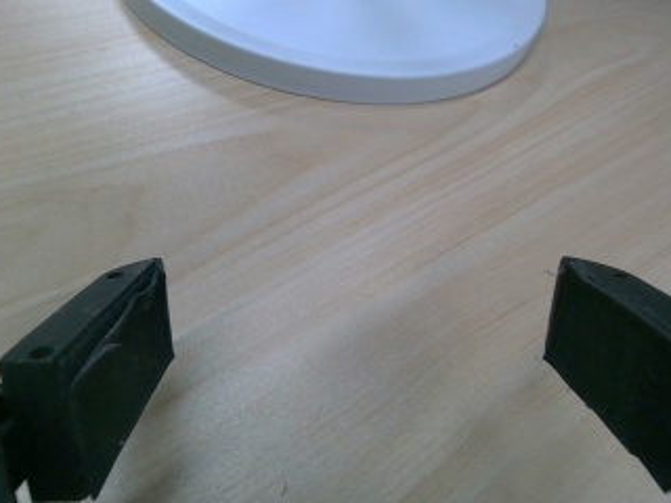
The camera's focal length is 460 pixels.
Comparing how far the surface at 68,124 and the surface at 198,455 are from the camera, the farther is the surface at 68,124.
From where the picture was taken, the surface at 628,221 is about 17 cm away.
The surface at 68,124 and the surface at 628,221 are 19 cm apart.
